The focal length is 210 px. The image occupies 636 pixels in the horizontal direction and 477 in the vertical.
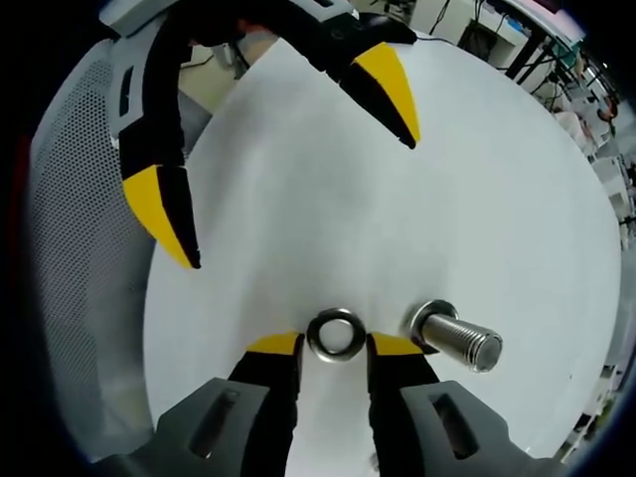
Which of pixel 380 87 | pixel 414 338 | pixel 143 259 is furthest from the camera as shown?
pixel 143 259

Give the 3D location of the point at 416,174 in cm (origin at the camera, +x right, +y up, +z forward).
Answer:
(6.6, 5.0, 13.7)

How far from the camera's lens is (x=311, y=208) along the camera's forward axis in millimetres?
135

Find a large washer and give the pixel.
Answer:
(335, 335)

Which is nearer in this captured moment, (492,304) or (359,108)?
(492,304)

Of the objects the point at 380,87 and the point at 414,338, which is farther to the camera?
the point at 414,338

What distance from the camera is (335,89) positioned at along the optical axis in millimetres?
152

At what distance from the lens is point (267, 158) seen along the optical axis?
14.2cm

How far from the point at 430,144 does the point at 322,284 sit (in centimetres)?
13.7

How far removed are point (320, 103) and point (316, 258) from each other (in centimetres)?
12.8

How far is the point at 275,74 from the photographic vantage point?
15.9cm

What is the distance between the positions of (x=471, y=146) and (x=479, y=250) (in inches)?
3.74

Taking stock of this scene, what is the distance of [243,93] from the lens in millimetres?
156

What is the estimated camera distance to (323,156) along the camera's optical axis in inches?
5.54

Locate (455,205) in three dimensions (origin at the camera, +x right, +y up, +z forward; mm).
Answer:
(96, 28, 133)

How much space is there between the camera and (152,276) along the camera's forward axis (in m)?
0.131

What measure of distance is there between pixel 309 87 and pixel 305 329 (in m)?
0.197

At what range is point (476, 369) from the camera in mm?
56
